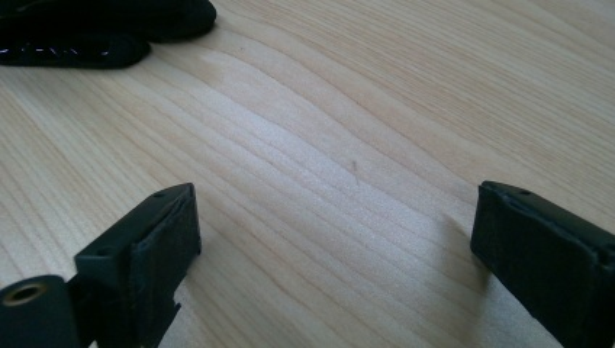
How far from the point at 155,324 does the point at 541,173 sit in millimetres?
129

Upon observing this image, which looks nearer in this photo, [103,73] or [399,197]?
[399,197]

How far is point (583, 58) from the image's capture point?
14.1 cm

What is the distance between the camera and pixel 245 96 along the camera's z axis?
0.13m

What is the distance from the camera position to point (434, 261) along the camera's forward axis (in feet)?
0.32

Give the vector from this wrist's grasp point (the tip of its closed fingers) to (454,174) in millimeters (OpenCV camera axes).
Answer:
(44, -8, 0)

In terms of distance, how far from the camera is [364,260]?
0.322ft

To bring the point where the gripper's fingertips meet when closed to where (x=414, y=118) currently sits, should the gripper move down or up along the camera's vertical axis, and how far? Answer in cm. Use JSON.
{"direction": "up", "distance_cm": 3.1}

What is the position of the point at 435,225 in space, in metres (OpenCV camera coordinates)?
(0.043, 0.017, 0.104)

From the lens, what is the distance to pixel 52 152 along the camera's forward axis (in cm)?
11.5

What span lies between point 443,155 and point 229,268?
0.09m

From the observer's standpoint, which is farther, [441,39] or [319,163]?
[441,39]

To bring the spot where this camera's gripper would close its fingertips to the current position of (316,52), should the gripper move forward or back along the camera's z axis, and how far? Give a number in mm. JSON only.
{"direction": "forward", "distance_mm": 28}

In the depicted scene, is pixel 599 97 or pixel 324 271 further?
pixel 599 97

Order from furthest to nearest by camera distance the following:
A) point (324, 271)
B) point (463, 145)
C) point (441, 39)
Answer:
point (441, 39) → point (463, 145) → point (324, 271)

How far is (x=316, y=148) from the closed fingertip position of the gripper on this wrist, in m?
0.02

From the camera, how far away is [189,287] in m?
0.09

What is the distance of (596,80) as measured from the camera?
13.4cm

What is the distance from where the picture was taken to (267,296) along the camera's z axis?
0.09 m

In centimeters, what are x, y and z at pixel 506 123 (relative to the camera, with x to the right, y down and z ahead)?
(7.9, -2.0, 12.3)

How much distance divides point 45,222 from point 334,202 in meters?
0.10

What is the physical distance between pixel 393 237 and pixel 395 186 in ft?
0.06

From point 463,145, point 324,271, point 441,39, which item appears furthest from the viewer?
point 441,39

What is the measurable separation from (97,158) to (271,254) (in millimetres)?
74

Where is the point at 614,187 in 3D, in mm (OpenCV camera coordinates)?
(109, 5, 110)

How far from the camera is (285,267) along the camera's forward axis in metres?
0.10
